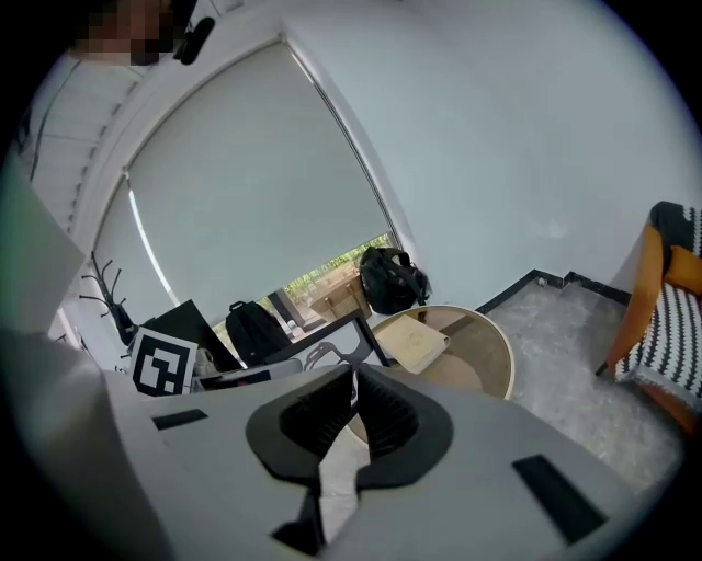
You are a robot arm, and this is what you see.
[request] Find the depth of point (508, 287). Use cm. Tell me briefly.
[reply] Point (508, 287) sits 101.6 centimeters from the camera.
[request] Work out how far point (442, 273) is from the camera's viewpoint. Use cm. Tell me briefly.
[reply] The distance from the camera to point (442, 273) is 92.0 centimeters.
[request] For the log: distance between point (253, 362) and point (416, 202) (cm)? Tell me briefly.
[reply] The vector from point (253, 362) to point (416, 202) has a length of 138.9 centimeters.
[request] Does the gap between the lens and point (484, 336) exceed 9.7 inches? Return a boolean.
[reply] True
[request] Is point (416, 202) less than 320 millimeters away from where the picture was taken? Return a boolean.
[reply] False
